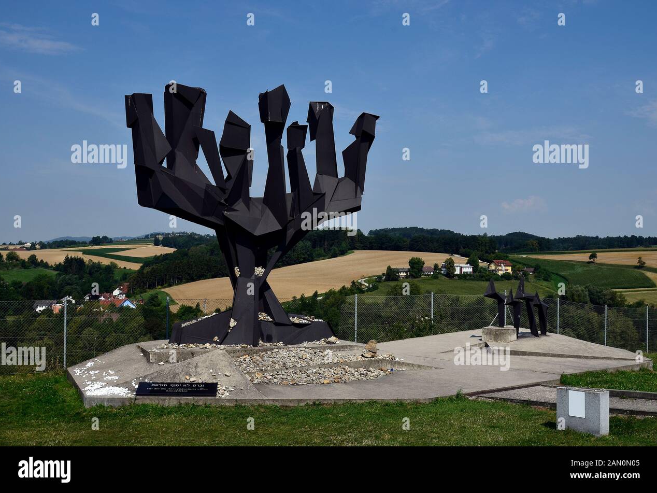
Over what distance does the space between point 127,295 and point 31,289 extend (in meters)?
6.15

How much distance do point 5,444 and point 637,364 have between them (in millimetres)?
14065

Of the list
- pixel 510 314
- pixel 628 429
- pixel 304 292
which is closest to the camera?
pixel 628 429

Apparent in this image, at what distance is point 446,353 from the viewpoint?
16.2 metres

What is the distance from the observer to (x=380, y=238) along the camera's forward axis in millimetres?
60151

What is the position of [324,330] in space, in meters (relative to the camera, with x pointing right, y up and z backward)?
(-0.10, -2.26, -15.20)

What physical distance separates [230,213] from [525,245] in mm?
68657

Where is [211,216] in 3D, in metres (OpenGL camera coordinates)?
(-2.87, 0.74, -13.91)

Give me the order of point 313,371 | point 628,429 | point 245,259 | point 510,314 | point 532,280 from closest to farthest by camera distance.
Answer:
point 628,429 → point 313,371 → point 245,259 → point 510,314 → point 532,280

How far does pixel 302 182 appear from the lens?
1496 centimetres

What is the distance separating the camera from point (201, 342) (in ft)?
45.4

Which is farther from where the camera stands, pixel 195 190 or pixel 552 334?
pixel 552 334

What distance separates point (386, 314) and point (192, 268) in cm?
2345

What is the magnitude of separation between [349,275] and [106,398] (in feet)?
106

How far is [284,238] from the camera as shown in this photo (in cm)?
1499

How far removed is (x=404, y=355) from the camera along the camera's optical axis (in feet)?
51.0

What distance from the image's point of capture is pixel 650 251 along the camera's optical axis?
210 feet

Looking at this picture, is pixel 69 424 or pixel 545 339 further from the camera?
pixel 545 339

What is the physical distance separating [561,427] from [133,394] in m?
6.88

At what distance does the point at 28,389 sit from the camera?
11513 millimetres

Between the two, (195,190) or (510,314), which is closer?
(195,190)

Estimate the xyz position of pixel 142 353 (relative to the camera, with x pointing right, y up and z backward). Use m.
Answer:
(-4.57, -2.63, -13.90)
